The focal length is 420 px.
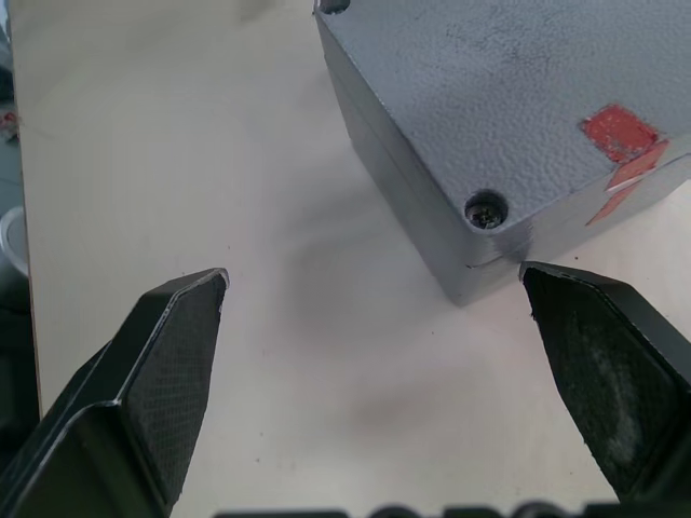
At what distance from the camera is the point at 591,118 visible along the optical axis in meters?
0.081

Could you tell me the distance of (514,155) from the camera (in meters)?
0.082

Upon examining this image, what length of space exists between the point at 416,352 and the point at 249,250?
68mm

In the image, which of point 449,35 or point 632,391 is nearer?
point 632,391

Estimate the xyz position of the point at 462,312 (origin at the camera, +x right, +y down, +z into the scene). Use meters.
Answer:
(0.037, 0.017, 0.132)

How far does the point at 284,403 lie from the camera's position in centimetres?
13.2

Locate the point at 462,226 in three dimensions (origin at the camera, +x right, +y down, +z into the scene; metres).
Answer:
(0.023, -0.006, 0.082)

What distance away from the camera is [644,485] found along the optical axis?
6.2cm

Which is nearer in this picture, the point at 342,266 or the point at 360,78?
the point at 360,78

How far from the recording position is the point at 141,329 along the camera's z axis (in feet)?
0.221

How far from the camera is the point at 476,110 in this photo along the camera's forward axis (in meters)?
0.086

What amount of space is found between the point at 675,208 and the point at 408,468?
0.368ft

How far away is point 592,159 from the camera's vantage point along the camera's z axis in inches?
3.09

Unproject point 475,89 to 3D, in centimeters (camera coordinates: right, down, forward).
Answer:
(2.8, -3.5, 8.8)

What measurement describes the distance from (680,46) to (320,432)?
0.417 feet

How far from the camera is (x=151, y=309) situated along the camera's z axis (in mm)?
72

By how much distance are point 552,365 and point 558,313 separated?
0.012 m

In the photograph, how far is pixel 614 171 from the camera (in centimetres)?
7.8

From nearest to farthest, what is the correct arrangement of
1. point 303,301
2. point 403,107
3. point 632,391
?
point 632,391
point 403,107
point 303,301

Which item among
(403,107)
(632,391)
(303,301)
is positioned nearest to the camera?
(632,391)

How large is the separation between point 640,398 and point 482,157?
0.049m

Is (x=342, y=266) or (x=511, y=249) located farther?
(x=342, y=266)
